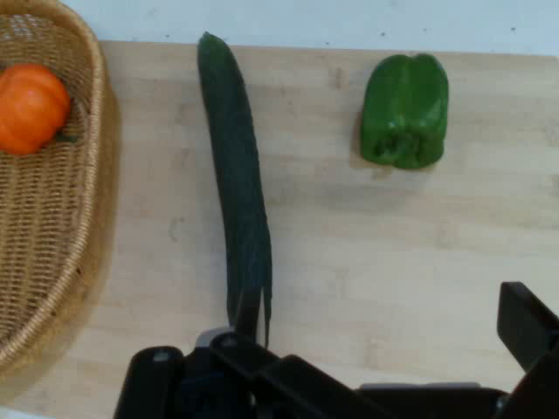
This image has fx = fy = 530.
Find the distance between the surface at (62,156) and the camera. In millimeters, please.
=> 481 mm
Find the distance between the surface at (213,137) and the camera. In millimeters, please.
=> 447 mm
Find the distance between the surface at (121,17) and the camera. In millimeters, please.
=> 578 mm
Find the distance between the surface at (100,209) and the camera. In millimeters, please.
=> 431 mm
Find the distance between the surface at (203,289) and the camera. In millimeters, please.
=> 427 mm
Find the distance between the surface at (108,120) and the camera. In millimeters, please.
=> 443 mm
